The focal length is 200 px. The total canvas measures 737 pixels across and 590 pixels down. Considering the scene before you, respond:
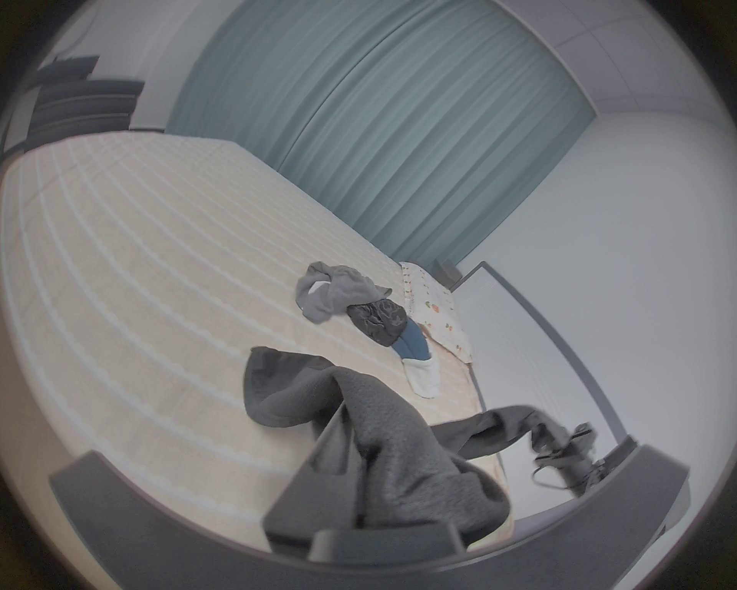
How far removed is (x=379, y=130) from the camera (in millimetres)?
1173

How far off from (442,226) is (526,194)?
0.814 metres

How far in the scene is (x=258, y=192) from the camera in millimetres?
744

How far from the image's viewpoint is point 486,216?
144.2 centimetres

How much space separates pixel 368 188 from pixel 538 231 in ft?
4.074

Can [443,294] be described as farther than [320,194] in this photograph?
No

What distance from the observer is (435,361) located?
548mm

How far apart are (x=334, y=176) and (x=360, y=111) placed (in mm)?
529

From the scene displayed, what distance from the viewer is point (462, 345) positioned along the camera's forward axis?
0.906 m

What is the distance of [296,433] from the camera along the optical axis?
0.879 ft

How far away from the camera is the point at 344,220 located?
1.521 meters

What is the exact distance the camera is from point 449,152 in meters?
1.206

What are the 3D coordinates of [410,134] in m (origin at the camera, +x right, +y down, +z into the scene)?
(0.312, -1.145, 1.170)

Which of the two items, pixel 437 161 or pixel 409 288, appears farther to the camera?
pixel 437 161

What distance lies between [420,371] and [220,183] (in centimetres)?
96.5

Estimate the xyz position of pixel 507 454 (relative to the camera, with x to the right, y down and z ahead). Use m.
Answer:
(0.501, 0.575, 0.493)

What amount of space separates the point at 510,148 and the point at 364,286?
5.525 feet

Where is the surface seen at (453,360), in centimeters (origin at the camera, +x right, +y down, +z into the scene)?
(40.4, 31.2, 86.7)

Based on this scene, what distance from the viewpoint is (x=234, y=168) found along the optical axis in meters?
0.755

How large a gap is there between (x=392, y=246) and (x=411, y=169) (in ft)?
2.037

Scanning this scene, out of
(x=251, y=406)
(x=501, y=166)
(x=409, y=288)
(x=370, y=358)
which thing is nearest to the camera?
(x=251, y=406)

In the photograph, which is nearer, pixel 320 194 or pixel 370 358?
pixel 370 358

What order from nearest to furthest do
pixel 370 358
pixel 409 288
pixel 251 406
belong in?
pixel 251 406 → pixel 370 358 → pixel 409 288
